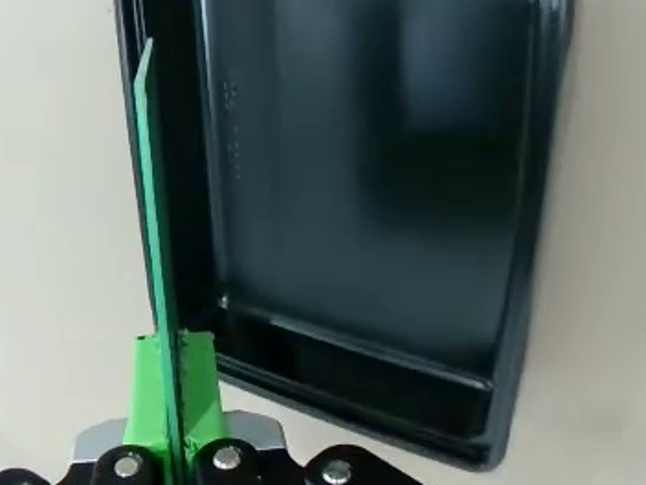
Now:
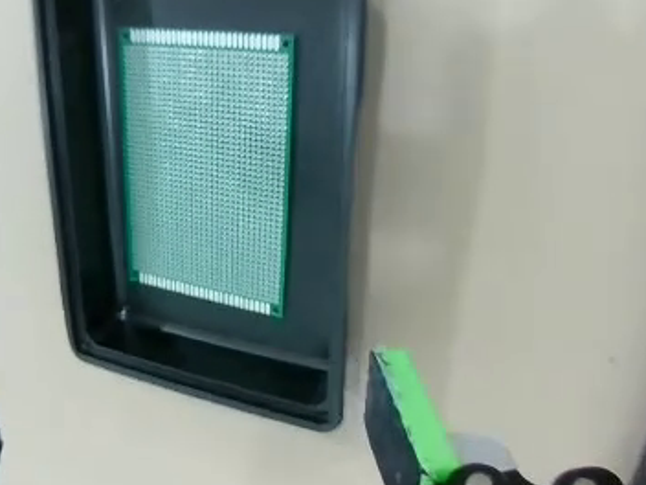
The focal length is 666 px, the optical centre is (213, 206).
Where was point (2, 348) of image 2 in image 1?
[79, 325]
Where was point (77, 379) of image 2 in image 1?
hidden
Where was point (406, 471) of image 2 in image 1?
on the gripper
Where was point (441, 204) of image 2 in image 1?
[645, 186]
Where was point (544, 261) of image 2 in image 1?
out of view
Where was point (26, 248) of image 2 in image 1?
[106, 215]
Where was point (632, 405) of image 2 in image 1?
out of view
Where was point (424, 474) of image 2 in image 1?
on the gripper
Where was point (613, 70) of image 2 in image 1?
out of view
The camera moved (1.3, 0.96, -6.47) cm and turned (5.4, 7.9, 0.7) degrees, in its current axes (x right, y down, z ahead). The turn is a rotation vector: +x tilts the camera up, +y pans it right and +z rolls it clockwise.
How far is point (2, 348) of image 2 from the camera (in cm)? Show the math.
Same point in image 1: (79, 325)
Lens distortion: too large to triangulate
Estimated depth ~ 39.4 cm
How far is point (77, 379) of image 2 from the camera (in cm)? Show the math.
Same point in image 1: hidden, so can't triangulate
Estimated depth ~ 36.9 cm
